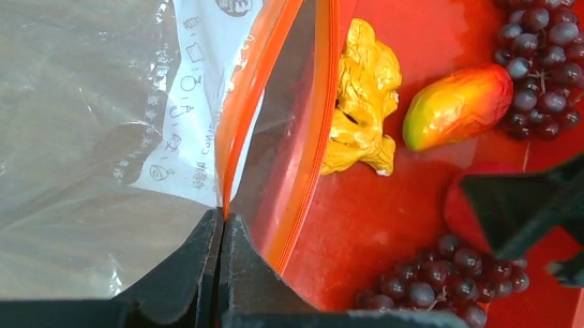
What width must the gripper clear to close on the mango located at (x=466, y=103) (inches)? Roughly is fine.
2 inches
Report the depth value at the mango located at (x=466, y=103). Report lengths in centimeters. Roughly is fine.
33 centimeters
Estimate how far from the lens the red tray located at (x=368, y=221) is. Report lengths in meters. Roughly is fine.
0.36 meters
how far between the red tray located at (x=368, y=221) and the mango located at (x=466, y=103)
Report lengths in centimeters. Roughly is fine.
13 centimeters
